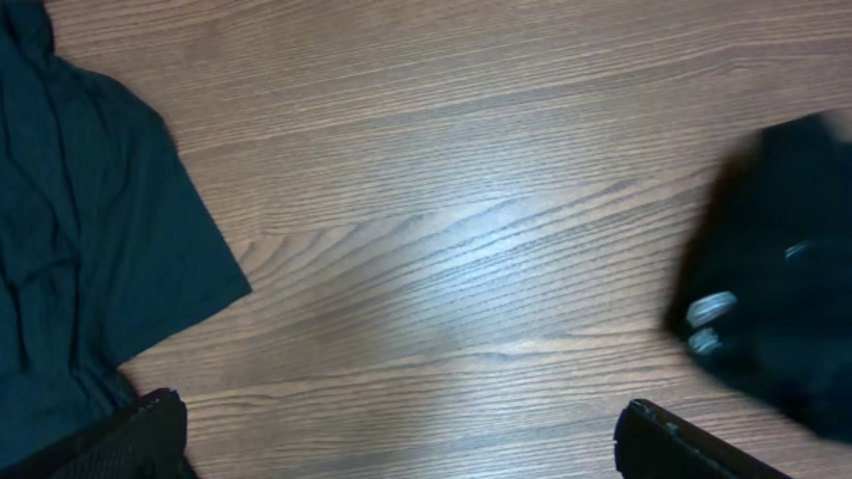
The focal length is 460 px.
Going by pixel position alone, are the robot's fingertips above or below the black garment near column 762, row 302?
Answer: The robot's fingertips appear below the black garment near column 762, row 302 in the photo.
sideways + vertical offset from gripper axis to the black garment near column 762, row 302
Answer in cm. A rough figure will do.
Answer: You'd move 26cm right and 10cm down.
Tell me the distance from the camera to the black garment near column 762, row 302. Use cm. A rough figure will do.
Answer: Somewhere near 33cm.
